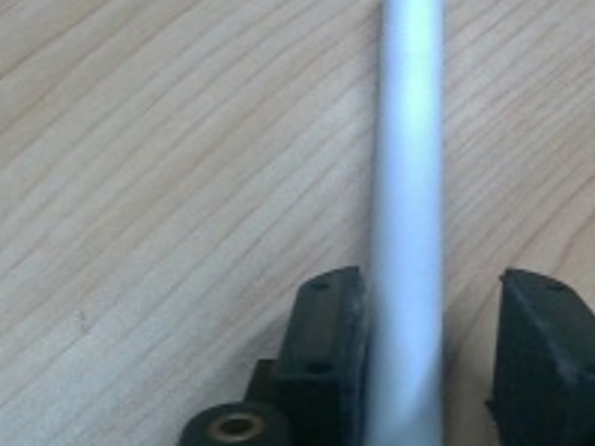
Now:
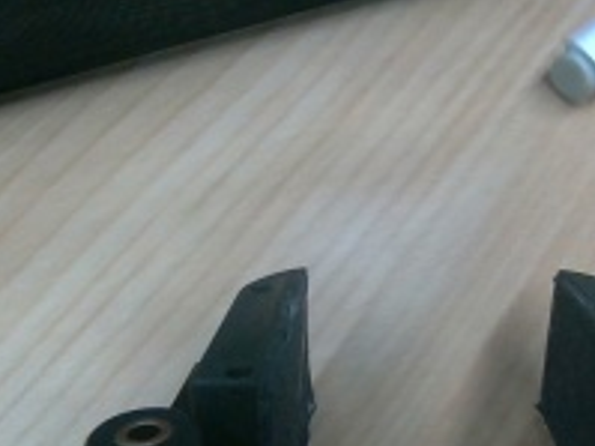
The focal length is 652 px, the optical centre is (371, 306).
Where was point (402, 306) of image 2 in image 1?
out of view
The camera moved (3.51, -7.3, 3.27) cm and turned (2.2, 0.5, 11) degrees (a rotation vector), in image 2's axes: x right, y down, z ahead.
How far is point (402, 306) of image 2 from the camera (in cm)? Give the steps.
In image 1: out of view, so can't triangulate
Depth ≈ 11.7 cm
